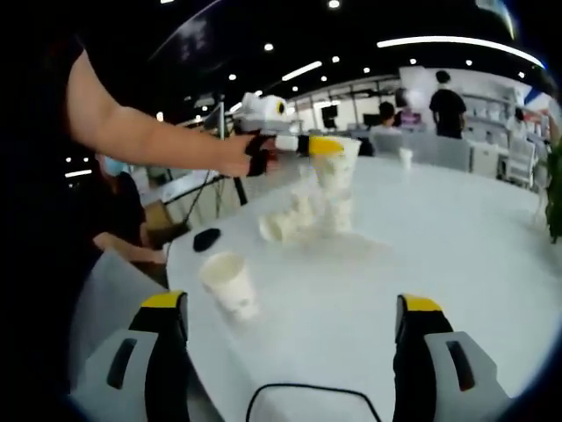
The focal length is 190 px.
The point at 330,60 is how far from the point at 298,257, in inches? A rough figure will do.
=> approx. 180in
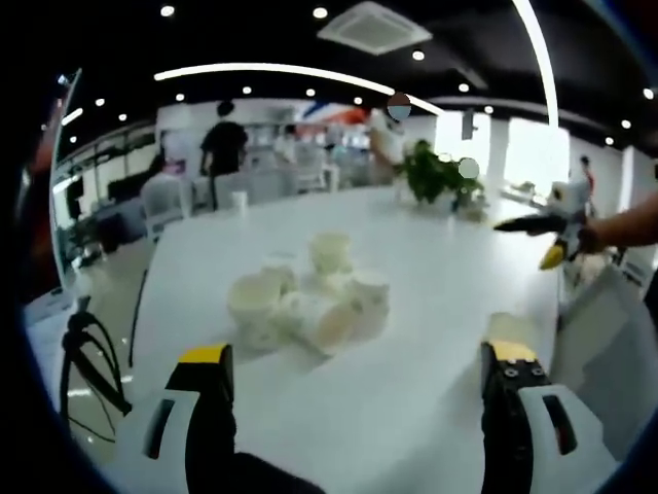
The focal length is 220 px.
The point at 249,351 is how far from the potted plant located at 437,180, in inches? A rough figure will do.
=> approx. 32in
